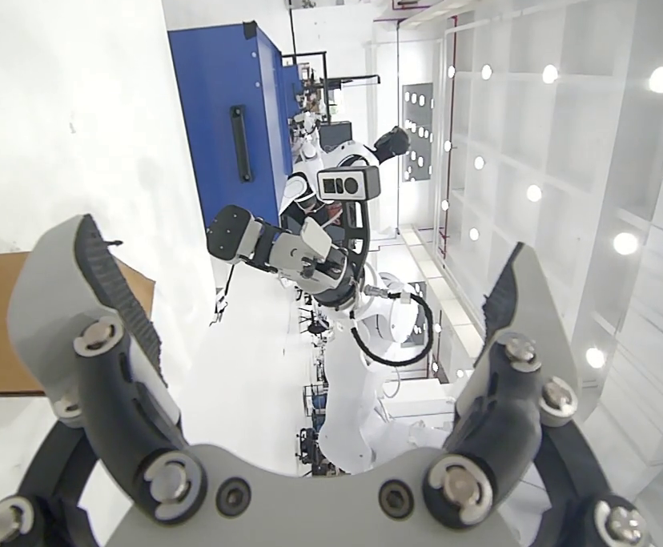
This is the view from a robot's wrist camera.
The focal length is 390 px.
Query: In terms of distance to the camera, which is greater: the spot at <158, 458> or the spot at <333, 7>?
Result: spot at <333, 7>
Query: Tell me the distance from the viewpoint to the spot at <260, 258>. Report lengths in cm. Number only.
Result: 38.3
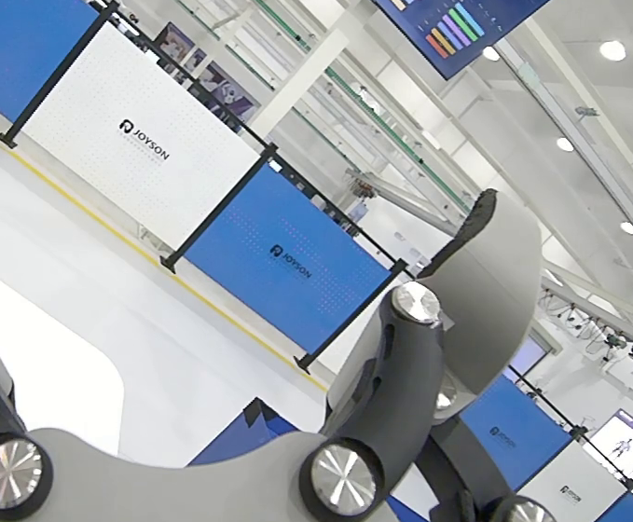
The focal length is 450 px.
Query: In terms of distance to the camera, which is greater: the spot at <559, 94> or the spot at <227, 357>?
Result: spot at <559, 94>
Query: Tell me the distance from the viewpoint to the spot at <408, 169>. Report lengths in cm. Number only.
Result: 573.9
